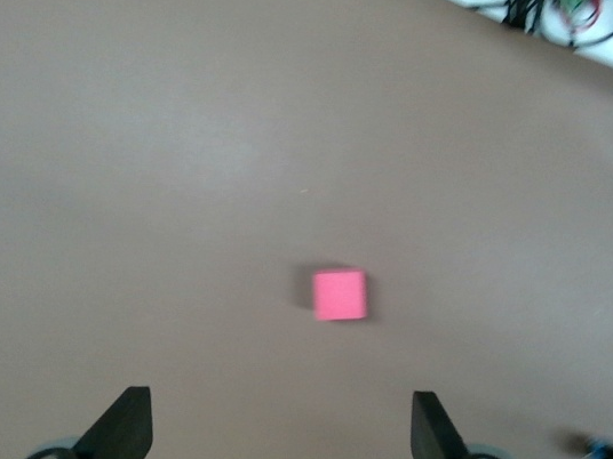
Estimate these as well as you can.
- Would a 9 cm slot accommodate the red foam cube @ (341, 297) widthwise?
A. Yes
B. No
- A
